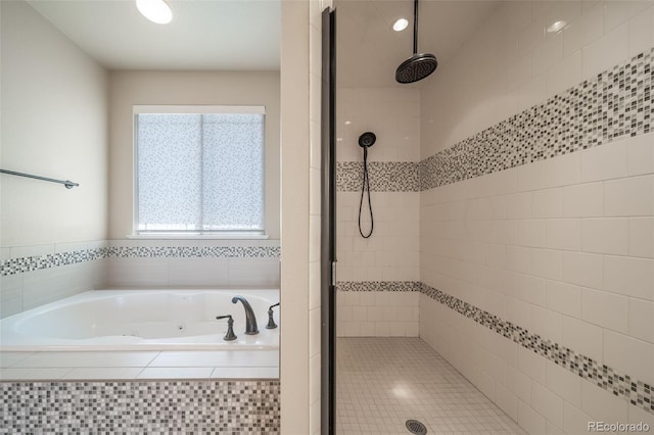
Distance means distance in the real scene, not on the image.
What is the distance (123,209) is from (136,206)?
0.37 feet

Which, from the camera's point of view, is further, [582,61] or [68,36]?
[68,36]

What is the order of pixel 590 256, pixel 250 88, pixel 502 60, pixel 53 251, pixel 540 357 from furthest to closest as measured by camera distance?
pixel 250 88 > pixel 53 251 > pixel 502 60 > pixel 540 357 > pixel 590 256

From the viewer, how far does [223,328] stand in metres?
2.18

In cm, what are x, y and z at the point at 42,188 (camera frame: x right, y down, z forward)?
(-203, -21, 182)

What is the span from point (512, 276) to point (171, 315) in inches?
101

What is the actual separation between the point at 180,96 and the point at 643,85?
3062 millimetres

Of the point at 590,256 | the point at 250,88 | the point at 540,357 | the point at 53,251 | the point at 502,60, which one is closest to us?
the point at 590,256

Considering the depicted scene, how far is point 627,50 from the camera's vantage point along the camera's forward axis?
37.4 inches

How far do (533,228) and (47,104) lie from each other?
3.27 m

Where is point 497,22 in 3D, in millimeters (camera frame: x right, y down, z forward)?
(1056, -1208, 1579)

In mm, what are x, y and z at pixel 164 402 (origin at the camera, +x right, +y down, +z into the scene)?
(-679, 772, 1060)

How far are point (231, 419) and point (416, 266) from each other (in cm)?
195

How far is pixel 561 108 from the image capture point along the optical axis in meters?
1.19

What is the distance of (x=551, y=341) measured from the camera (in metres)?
1.22

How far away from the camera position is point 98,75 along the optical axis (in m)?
2.33

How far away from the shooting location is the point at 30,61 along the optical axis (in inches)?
68.5

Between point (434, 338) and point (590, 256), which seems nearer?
point (590, 256)

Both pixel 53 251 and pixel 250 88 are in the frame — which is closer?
pixel 53 251

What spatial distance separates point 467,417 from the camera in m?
1.45

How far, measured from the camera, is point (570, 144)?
115cm

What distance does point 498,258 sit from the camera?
1.55 meters

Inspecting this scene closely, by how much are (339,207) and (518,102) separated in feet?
5.03
